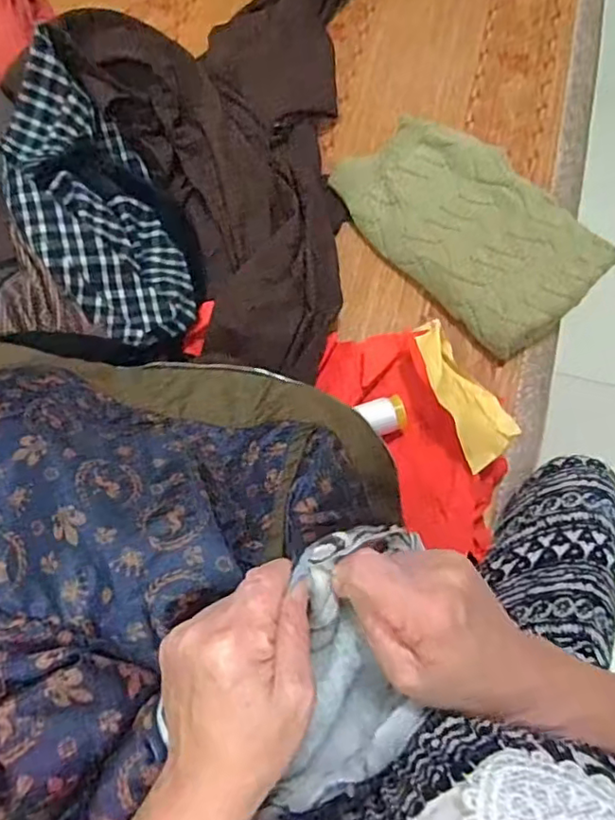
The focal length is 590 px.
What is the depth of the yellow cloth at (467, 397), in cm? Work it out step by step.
Opposite edges: (432, 320), (498, 459)
Physical span ≈ 16.9 cm
Span in pixels = √((498 - 432)² + (459 - 320)²) = 154 px
Distance from the camera = focal length × physical span / span in pixels = 590 × 16.9 / 154 = 64.7 cm
